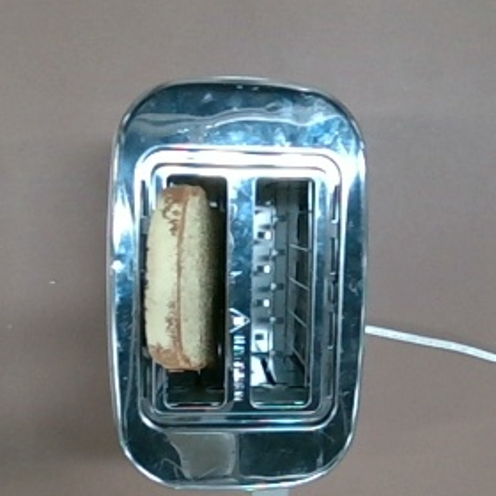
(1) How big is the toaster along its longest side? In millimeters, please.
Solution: Approx. 247mm.
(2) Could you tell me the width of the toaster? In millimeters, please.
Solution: Approx. 155mm.
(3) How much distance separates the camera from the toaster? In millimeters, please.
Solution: Approx. 399mm.
